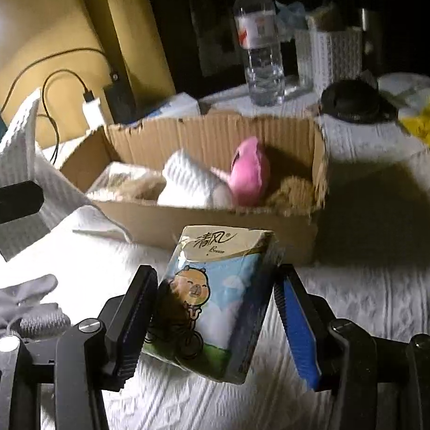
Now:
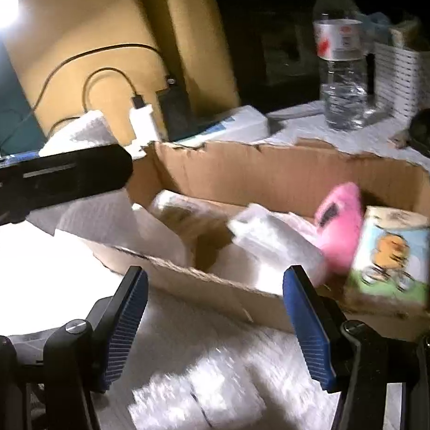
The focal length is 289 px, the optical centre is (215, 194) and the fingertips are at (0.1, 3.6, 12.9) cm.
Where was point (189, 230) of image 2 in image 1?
[130, 191]
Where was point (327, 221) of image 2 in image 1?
[234, 165]
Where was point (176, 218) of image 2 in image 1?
[120, 181]
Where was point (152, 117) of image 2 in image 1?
[100, 108]
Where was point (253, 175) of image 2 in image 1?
[180, 143]
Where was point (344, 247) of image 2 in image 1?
[248, 183]
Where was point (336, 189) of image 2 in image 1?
[242, 143]
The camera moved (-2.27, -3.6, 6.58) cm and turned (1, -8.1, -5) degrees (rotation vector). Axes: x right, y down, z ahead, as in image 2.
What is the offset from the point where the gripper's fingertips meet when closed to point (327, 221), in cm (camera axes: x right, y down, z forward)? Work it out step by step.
Same point in image 1: (234, 165)
Lens distortion: too large to triangulate
Depth by eye ≈ 19.0 cm
Right of the camera ≈ 7.8 cm
Down from the camera ≈ 1.8 cm
From the fingertips = (right, down, depth) − fingertips = (7.8, 1.8, 19.0) − (0.1, 3.6, 12.9) = (7.7, -1.8, 6.1) cm
Would the fingertips close on that exact spot? no
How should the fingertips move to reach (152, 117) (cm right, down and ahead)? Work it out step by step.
Same point in image 1: (100, 108)
Lens distortion: too large to triangulate
Depth by eye ≈ 33.7 cm
Right of the camera ≈ -7.7 cm
Down from the camera ≈ -9.5 cm
From the fingertips = (right, down, depth) − fingertips = (-7.7, -9.5, 33.7) − (0.1, 3.6, 12.9) = (-7.8, -13.1, 20.8) cm
Would the fingertips close on that exact spot? no
